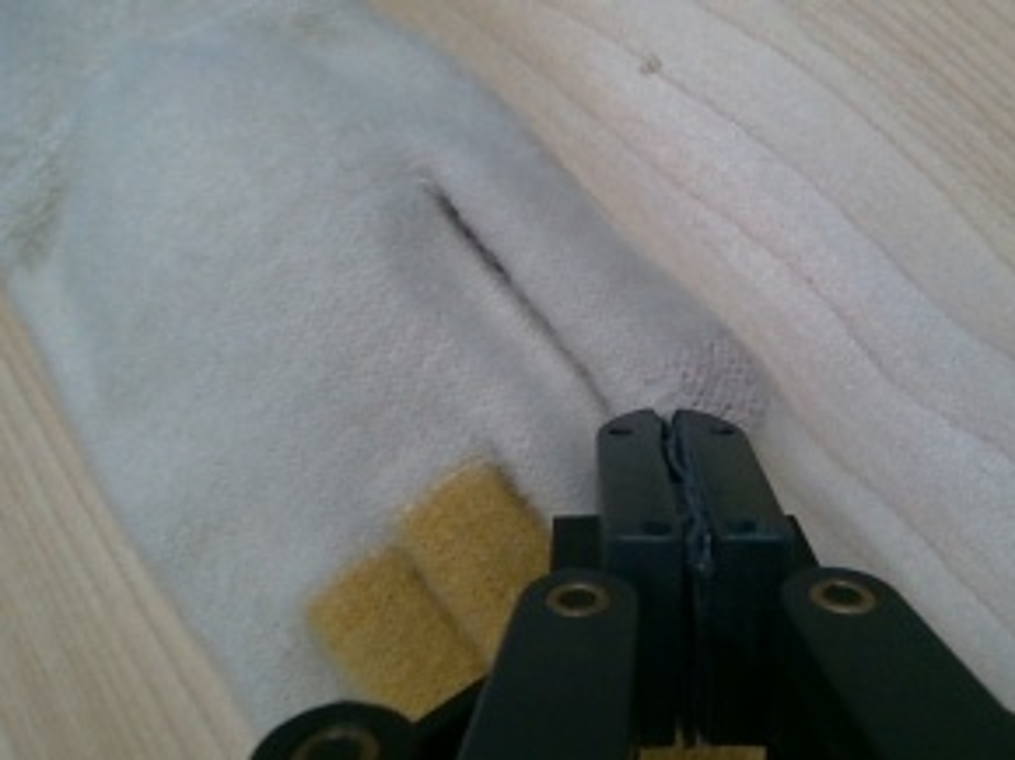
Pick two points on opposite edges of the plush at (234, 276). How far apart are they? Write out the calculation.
Real span: about 8.4 cm
Opposite edges: (60, 393), (494, 104)
Apparent span = sqrt((494 - 60)^2 + (393 - 104)^2) = 521 px
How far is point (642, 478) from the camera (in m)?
0.081
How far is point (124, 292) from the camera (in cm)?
11.2
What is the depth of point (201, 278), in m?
0.108
